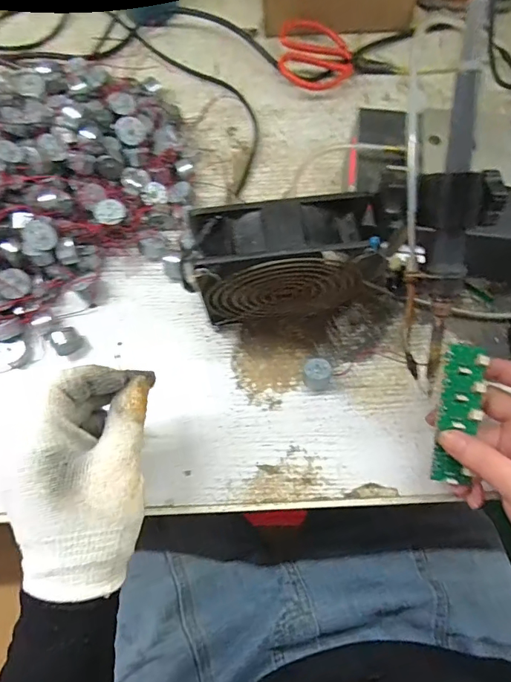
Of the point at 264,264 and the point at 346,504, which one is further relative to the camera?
the point at 346,504

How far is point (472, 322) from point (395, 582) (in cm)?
25.2

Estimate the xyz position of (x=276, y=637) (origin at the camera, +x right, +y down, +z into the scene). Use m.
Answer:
(0.018, 0.258, 0.377)

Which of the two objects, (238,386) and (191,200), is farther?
(191,200)

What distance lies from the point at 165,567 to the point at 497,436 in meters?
0.30

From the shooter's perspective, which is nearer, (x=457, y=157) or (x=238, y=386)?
(x=457, y=157)

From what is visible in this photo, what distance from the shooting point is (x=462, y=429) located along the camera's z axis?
30.6 centimetres

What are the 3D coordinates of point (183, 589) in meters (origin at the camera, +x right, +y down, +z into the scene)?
(-0.065, 0.227, 0.394)

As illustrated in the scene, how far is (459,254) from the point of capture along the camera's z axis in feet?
0.82

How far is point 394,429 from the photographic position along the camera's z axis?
1.154 ft

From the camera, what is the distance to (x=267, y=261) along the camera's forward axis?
0.28m

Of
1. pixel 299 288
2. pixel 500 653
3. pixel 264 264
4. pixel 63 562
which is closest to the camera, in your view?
pixel 63 562

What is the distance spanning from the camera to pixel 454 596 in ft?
1.31

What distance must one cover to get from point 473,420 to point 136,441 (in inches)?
9.09

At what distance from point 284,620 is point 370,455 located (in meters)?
0.17

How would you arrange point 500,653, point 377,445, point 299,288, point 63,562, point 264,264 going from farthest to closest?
1. point 500,653
2. point 377,445
3. point 299,288
4. point 264,264
5. point 63,562

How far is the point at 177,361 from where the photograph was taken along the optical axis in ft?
1.22

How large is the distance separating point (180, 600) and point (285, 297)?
0.946 feet

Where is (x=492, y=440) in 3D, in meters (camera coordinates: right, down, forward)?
(0.176, 0.074, 0.322)

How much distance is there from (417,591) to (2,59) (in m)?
0.67

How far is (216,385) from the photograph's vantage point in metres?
0.36

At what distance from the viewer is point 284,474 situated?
0.34 meters

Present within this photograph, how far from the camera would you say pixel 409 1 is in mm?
431
